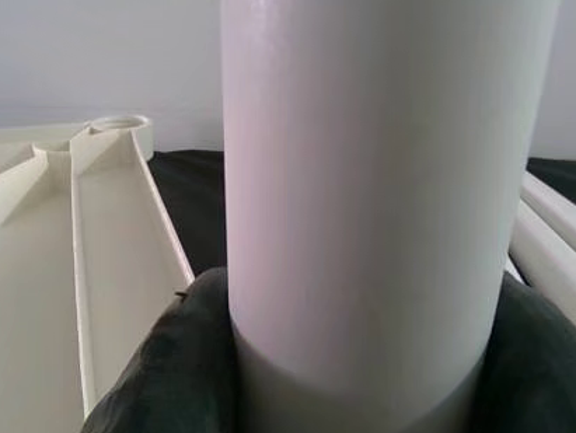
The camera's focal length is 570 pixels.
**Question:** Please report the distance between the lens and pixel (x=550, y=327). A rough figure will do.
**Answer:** The depth is 7 cm.

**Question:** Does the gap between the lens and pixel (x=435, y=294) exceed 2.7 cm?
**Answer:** Yes.

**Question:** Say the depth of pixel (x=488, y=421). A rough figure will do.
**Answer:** Pixel (x=488, y=421) sits about 7 cm away.

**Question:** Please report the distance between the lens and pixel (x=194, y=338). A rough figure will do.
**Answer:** That's 7 cm.

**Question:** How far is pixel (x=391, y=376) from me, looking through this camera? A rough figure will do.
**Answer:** Maybe 6 cm.

